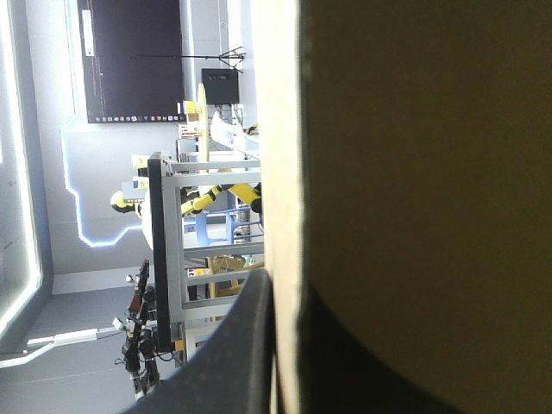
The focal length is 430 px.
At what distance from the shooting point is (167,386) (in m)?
0.07

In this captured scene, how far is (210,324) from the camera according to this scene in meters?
2.21

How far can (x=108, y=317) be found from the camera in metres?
4.91

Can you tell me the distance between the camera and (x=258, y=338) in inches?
3.19

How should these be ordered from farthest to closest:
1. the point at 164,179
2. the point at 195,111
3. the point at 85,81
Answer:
the point at 85,81 > the point at 195,111 > the point at 164,179

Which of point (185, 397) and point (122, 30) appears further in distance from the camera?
point (122, 30)

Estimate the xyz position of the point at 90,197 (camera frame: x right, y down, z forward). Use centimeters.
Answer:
(-235.8, 14.6, 554.8)

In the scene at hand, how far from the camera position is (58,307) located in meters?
5.13

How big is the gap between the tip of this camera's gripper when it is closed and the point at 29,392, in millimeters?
4859

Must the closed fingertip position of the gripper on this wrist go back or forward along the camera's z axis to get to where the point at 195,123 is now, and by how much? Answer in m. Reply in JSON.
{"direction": "forward", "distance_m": 3.715}

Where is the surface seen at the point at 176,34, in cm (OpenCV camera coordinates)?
(-125.0, -196.4, 557.4)

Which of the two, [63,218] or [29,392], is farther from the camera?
[63,218]

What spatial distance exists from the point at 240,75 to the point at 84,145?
2.25 m

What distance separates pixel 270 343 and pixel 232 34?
6.05 meters

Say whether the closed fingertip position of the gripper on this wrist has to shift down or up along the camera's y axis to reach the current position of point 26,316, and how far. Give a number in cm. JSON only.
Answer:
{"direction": "down", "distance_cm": 143.2}

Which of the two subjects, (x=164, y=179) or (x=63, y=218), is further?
(x=63, y=218)

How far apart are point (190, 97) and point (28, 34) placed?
2043 millimetres

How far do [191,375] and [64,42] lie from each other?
20.197ft

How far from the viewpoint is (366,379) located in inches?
2.60

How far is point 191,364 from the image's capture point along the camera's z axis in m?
0.07

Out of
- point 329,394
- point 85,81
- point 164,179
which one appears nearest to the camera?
point 329,394

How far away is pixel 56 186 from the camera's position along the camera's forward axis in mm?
5457

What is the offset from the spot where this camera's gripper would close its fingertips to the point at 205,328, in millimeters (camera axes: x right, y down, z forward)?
(-345, 701, 2080)

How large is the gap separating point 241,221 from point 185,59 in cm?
226.3

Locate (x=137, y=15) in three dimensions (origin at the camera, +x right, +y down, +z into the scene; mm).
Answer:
(-1708, -2152, 5441)

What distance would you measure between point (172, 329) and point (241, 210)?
11.726 feet

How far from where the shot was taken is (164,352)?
1944 mm
